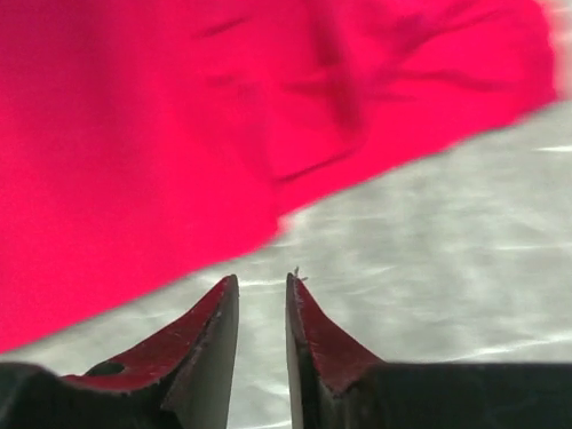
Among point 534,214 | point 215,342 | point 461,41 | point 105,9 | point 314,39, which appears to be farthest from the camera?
point 534,214

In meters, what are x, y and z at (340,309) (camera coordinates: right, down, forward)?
(0.037, 0.065, 0.305)

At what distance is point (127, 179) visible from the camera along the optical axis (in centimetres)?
26.1

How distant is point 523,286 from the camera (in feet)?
1.13

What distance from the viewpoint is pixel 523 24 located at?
316mm

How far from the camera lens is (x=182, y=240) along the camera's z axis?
0.27 meters

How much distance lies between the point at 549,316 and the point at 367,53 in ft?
0.82

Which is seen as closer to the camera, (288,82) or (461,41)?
(288,82)

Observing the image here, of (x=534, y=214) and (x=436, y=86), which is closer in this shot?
(x=436, y=86)

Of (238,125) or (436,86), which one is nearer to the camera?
(238,125)

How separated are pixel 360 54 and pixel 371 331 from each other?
0.596 ft

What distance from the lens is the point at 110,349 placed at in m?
0.27

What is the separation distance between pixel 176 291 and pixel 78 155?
9.8 cm

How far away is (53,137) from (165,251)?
0.09 m

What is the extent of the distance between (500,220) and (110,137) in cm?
27.6

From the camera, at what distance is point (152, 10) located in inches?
10.12

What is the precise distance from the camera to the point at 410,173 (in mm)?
315

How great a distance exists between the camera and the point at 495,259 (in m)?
0.34

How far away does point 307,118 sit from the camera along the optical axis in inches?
10.98

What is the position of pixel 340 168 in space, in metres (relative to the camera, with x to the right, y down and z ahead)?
(0.035, -0.029, 0.293)

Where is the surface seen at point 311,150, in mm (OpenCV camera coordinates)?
(16, -39, 281)

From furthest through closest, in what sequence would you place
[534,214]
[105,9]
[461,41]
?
1. [534,214]
2. [461,41]
3. [105,9]

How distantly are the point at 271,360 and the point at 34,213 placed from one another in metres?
0.17
